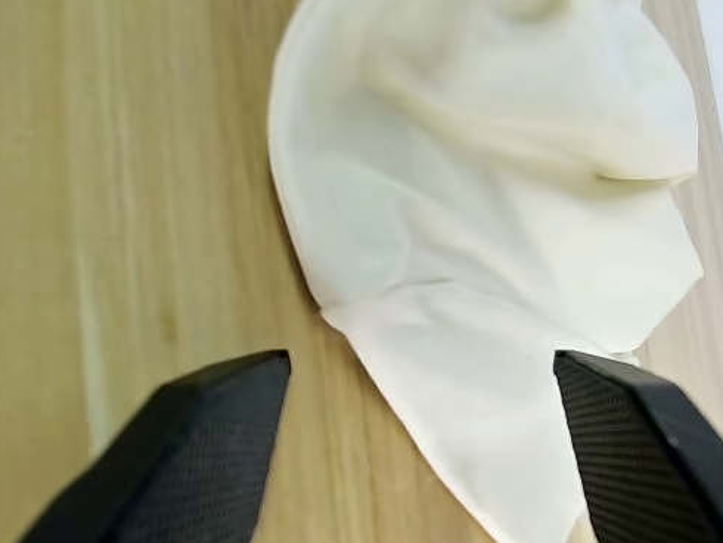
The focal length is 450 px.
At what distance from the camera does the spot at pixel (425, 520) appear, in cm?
14
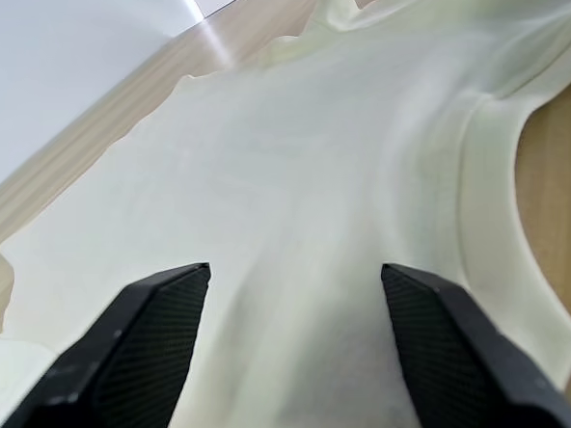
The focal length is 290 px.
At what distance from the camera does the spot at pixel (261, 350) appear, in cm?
13
